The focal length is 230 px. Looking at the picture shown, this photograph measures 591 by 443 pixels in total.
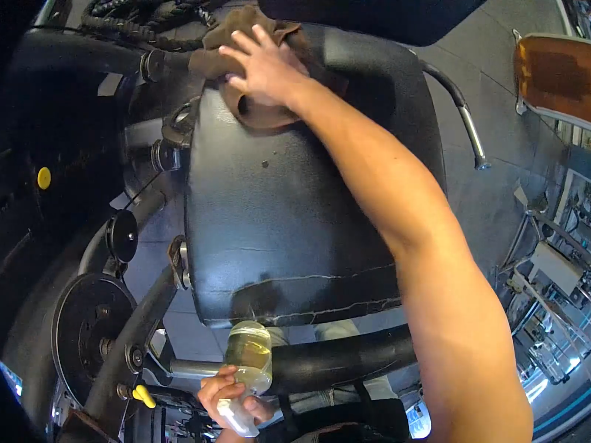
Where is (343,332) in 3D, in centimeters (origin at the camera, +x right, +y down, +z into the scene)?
(14.1, 34.2, 63.2)

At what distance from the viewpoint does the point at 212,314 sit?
351mm

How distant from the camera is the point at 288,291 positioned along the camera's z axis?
0.353 meters

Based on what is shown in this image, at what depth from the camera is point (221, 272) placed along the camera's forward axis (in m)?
0.333

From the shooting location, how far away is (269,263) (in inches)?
13.38

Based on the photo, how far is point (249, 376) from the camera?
0.250m

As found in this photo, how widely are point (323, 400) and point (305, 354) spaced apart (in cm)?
18.9

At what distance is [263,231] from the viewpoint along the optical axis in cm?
33.1

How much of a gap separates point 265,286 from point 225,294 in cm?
6.7

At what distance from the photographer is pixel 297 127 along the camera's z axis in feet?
1.056

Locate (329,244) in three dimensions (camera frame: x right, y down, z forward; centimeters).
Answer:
(5.3, 3.7, 35.1)

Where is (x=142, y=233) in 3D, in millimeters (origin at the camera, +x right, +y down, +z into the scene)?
(-691, 55, 857)

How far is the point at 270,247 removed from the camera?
0.336 m

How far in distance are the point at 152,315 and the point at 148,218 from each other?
23.28 inches

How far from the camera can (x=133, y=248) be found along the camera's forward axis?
452 millimetres
